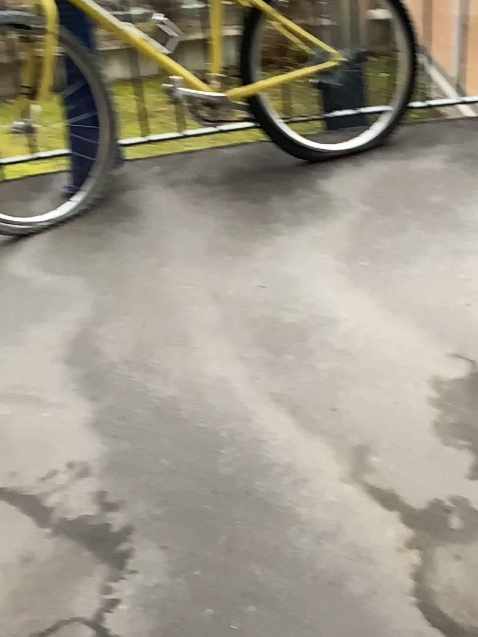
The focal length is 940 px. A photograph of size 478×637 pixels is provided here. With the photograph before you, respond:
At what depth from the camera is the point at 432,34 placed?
3212mm

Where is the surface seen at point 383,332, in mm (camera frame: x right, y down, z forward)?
(362, 34, 2345)

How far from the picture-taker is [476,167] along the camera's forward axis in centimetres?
307

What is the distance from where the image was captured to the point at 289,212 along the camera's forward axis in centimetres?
293

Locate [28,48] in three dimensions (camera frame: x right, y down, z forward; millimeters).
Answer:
(-607, -780, 2802)

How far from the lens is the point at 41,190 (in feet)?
9.72

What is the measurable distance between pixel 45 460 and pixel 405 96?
1914 mm

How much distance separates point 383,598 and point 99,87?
196 centimetres

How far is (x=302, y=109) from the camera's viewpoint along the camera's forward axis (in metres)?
3.17

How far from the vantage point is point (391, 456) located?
6.41 feet

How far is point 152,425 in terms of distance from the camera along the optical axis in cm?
213

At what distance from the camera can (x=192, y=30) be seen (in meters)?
3.00

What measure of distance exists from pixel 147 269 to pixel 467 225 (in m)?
0.94

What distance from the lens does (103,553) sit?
1.81 m

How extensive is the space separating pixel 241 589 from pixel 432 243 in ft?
4.38

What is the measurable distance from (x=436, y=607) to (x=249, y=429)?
0.62 metres

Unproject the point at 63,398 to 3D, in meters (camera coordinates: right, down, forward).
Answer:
(-0.41, 0.19, 2.24)
